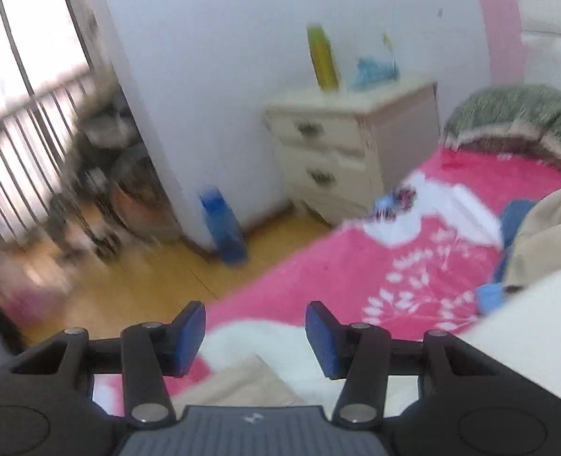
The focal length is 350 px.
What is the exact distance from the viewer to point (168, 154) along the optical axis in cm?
122.6

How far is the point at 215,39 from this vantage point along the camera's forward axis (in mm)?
1143

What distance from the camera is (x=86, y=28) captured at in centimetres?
210.0

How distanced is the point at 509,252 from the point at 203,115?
1112 mm

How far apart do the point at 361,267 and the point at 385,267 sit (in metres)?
0.033

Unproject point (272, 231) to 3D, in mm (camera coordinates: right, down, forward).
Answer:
(-36, 13, 1560)

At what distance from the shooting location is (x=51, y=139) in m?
2.299

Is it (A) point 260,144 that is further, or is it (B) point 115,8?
(A) point 260,144

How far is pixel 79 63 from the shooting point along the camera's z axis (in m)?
2.253

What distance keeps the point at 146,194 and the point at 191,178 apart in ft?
1.636

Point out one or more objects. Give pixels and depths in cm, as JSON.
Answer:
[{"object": "cream bedside cabinet", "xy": [347, 144], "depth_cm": 107.5}]

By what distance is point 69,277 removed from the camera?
1.718 metres

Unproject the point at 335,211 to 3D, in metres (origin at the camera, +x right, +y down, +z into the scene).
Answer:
(0.205, -0.063, 1.314)

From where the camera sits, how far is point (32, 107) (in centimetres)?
214.5

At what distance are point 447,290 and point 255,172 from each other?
110.1 cm

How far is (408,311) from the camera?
37.1cm

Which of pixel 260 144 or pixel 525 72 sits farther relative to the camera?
pixel 260 144
